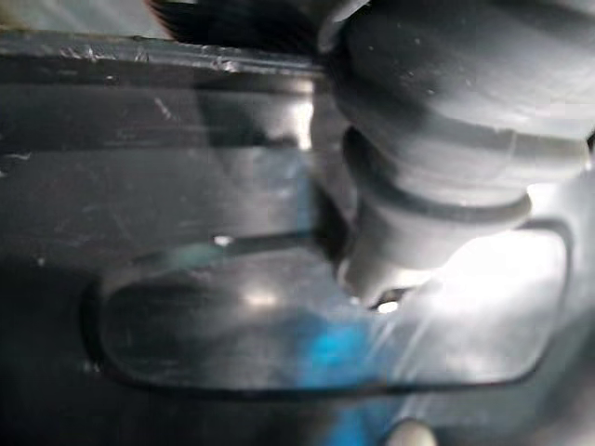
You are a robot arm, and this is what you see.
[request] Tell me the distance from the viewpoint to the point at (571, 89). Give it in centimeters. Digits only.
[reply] 4.4
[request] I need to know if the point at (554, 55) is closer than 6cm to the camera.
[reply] Yes
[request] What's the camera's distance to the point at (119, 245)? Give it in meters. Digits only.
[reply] 0.093
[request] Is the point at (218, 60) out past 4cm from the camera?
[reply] Yes
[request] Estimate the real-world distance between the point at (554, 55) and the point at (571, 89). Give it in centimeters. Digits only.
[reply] 0.8
